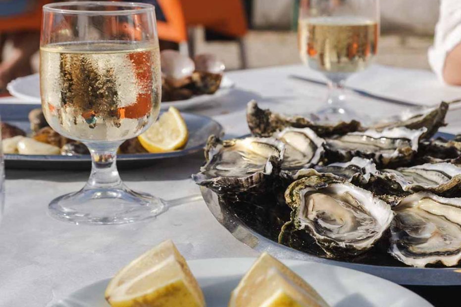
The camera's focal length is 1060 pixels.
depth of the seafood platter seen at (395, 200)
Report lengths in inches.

Somewhere near 25.5 in.

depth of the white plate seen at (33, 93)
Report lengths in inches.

Somewhere near 43.5 in.

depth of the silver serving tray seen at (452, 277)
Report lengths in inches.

Somewhere near 22.7 in.

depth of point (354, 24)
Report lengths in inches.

Somewhere near 44.0 in.

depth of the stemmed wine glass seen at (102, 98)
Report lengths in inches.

Somewhere near 28.4 in.

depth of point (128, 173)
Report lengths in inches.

Somewhere near 33.0 in.

